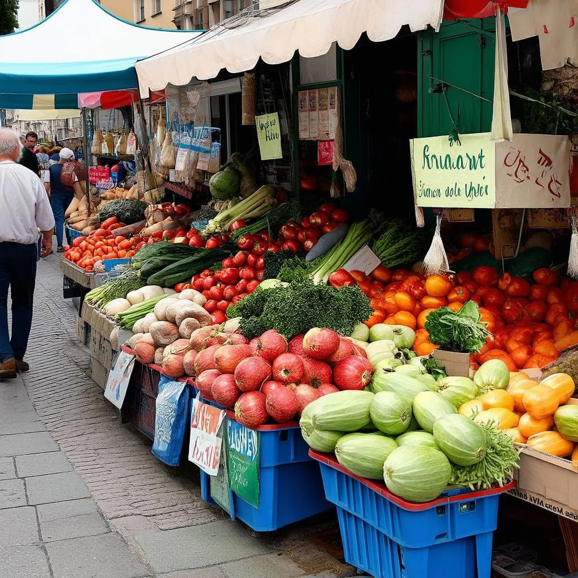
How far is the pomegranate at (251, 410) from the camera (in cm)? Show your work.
Opposite edges: (251, 391), (251, 428)
Actual size ≈ 19.6 cm
Apparent size = 428 - 391 = 37 px
Focal length ≈ 740 px
Distance from the camera = focal length * actual size / apparent size = 740 * 19.6 / 37 = 392.0 cm
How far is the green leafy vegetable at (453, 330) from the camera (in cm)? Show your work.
Opposite edges: (425, 330), (488, 330)
Actual size ≈ 34.1 cm
Apparent size = 488 - 425 = 63 px
Distance from the camera = focal length * actual size / apparent size = 740 * 34.1 / 63 = 400.5 cm
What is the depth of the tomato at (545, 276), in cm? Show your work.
Opposite edges: (532, 277), (557, 277)
Actual size ≈ 16.4 cm
Apparent size = 557 - 532 = 25 px
Distance from the camera = focal length * actual size / apparent size = 740 * 16.4 / 25 = 485.4 cm
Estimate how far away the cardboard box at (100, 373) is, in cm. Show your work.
Opposite edges: (91, 357), (103, 390)
Actual size ≈ 32.3 cm
Apparent size = sqrt((103 - 91)^2 + (390 - 357)^2) = 35 px
Distance from the camera = focal length * actual size / apparent size = 740 * 32.3 / 35 = 682.9 cm
